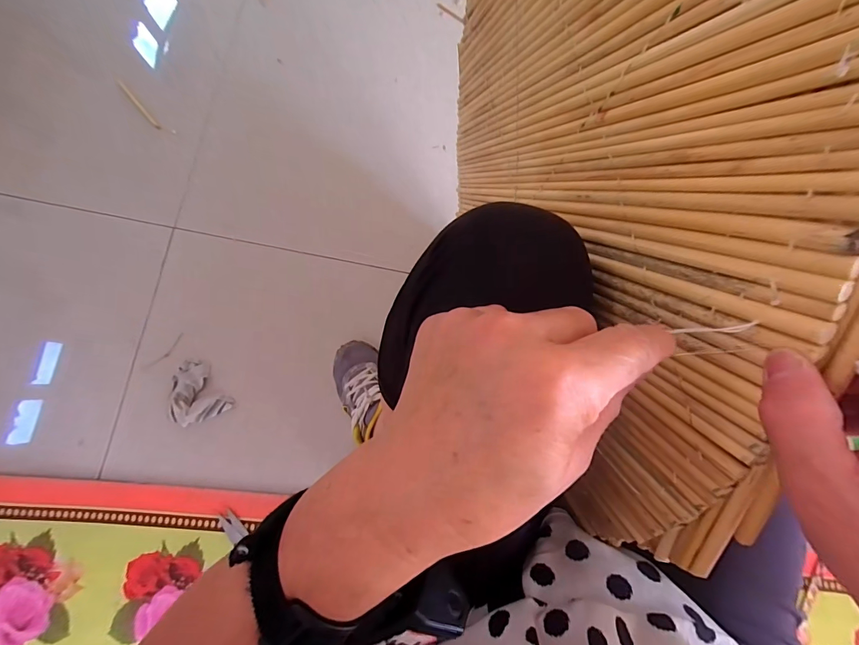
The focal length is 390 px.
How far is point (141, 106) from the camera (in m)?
0.748
